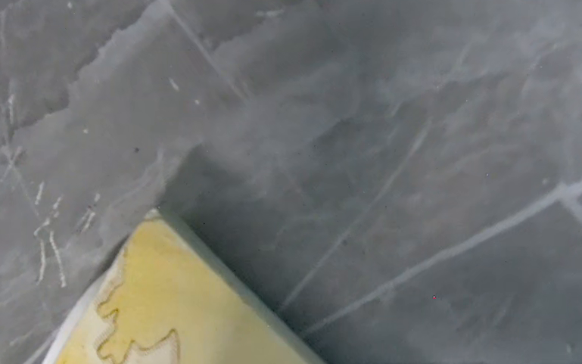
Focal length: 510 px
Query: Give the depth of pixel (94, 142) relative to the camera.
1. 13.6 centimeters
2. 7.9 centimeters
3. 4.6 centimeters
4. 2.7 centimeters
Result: 1
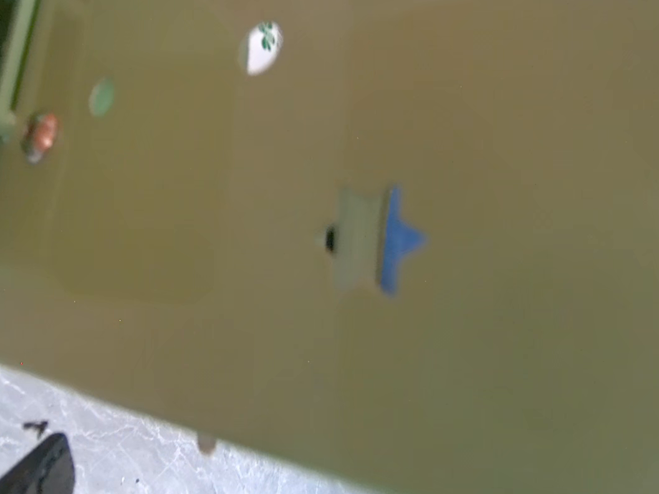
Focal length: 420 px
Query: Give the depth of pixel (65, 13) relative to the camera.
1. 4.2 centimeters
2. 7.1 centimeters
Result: 2
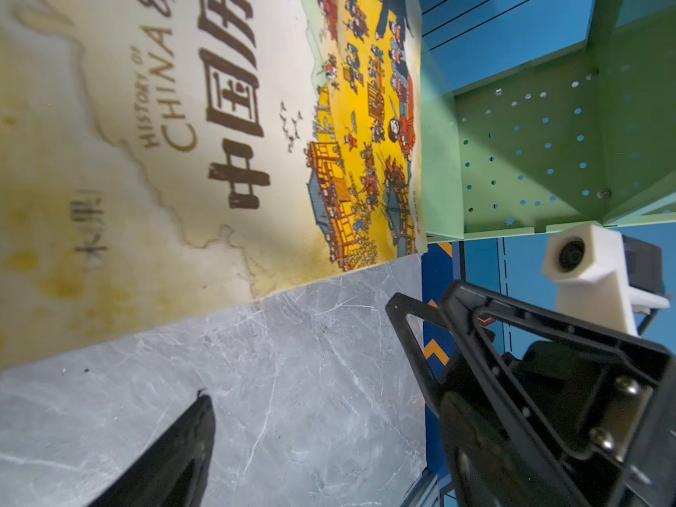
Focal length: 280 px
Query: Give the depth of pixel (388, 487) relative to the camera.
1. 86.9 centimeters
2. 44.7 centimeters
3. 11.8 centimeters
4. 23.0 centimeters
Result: 2
